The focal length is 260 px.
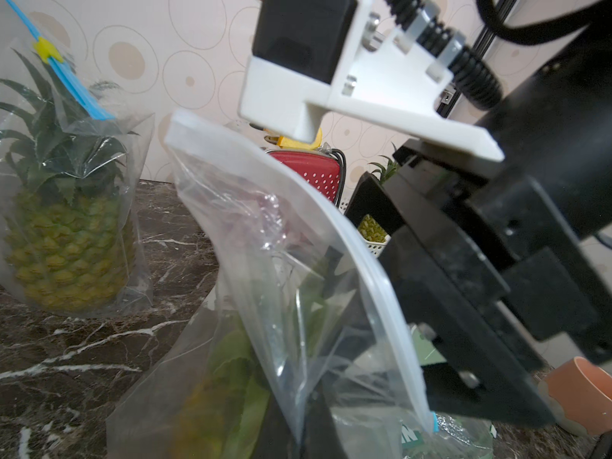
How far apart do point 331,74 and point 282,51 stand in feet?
0.06

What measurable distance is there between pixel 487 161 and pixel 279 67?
0.07 metres

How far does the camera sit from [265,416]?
7.0cm

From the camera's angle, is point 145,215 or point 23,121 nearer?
point 23,121

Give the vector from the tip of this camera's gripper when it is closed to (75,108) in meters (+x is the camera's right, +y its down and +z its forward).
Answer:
(-0.162, -0.132, 0.081)

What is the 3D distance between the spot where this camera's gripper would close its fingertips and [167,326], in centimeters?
30.0

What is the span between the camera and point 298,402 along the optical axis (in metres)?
0.07

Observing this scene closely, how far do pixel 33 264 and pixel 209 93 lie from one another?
0.46 meters

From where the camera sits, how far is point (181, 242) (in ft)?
1.49

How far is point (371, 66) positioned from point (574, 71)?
2.57 inches

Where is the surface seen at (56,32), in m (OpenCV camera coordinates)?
(-0.419, -0.310, 0.412)

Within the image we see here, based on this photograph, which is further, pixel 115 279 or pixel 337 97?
pixel 115 279

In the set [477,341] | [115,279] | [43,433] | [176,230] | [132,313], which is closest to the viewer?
[477,341]

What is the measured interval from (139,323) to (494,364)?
367 mm

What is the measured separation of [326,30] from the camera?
80 millimetres

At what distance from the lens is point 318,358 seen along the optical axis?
8.2cm

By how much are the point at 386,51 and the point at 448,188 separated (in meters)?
0.05

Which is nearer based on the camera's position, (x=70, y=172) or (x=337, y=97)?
(x=337, y=97)

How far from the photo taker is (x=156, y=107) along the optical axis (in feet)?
1.75

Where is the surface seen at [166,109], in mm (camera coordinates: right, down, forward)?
(-303, -243, 545)

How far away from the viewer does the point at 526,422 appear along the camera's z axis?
79 millimetres

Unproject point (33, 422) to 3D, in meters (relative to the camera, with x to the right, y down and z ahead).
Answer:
(-0.241, 0.160, 0.216)

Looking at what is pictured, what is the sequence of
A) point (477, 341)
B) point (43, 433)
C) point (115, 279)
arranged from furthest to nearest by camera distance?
point (115, 279) → point (43, 433) → point (477, 341)

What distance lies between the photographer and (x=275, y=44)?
8.2cm

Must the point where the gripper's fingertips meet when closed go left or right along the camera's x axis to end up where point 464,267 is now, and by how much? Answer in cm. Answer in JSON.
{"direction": "right", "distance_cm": 4.3}

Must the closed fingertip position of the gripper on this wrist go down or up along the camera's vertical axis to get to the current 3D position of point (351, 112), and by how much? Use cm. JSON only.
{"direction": "up", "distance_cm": 8.7}

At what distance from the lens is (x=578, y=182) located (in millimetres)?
81
